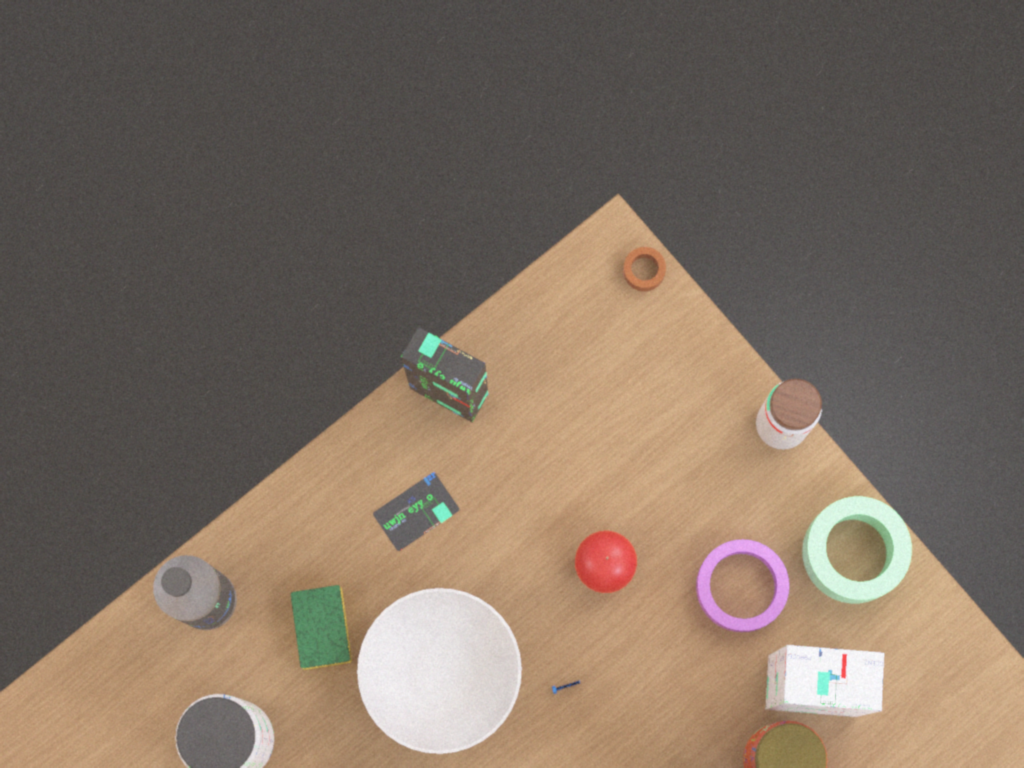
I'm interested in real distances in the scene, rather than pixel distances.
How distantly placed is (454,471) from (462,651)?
0.206 metres

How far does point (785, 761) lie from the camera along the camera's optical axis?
222.0 centimetres

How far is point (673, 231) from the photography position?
342.1cm

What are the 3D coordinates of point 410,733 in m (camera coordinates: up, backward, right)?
(-0.386, -2.304, -0.112)

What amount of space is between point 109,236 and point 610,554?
4.665 feet

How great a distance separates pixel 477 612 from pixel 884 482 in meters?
1.199

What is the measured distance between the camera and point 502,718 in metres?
2.280

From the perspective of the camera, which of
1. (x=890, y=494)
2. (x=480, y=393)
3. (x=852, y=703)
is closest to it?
(x=852, y=703)

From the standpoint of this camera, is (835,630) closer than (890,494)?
Yes

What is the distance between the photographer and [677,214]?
3426 mm

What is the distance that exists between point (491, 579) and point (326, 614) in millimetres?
191

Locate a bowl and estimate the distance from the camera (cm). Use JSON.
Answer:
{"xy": [439, 670], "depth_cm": 234.6}

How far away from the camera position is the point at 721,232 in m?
3.420

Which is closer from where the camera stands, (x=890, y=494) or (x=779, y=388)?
(x=779, y=388)

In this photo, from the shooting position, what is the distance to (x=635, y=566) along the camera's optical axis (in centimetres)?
232.8

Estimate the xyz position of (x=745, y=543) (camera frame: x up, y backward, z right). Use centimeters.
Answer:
(-18.0, -235.1, 26.3)

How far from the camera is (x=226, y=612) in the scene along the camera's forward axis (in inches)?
91.31

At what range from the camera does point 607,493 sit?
7.831ft
